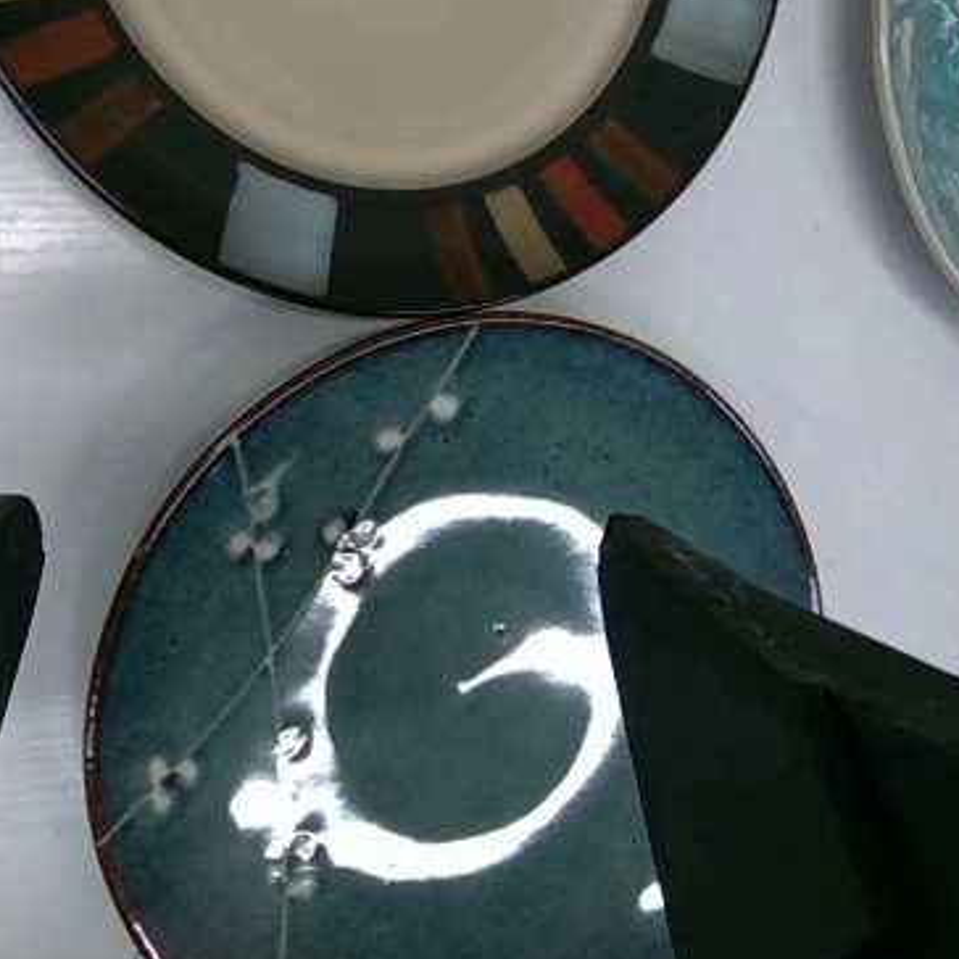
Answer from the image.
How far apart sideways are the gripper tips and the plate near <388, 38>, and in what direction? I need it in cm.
right 1.3 centimetres
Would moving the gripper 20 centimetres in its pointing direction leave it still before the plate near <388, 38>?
nope
